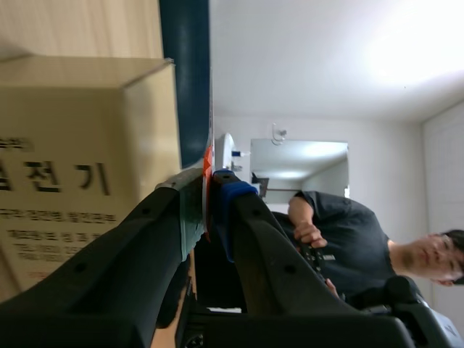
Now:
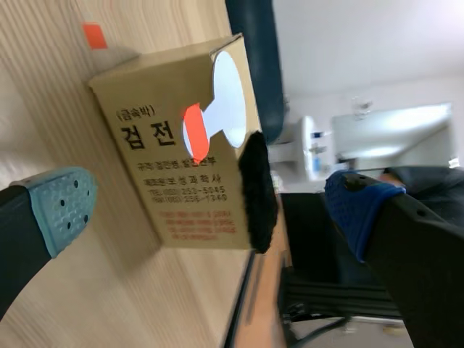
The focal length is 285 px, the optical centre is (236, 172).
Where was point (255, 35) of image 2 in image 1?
[188, 50]
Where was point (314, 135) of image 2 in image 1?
[233, 154]
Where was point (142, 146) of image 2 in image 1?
[8, 188]
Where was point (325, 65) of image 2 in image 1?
[250, 89]
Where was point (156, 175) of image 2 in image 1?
[28, 226]
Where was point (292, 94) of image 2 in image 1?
[219, 110]
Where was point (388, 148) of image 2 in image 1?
[296, 173]
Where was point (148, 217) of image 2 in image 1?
[12, 275]
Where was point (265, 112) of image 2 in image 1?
[188, 133]
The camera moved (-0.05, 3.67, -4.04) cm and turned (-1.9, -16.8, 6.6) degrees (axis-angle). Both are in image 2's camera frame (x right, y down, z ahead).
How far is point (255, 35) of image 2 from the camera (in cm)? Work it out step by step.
Match in image 1: (188, 50)
Lens distortion: small
With the camera's turn undone = (188, 50) rotated by (1.9, 16.8, -6.6) degrees = (258, 42)
Parallax in y = 42 - 35 = 7 px, too small to triangulate
Estimated depth ~ 62.0 cm
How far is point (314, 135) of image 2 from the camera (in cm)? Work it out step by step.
Match in image 1: (233, 154)
Lens distortion: small
With the camera's turn undone = (233, 154) rotated by (1.9, 16.8, -6.6) degrees = (316, 139)
Parallax in y = 139 - 135 = 4 px, too small to triangulate
Estimated depth ~ 275.0 cm
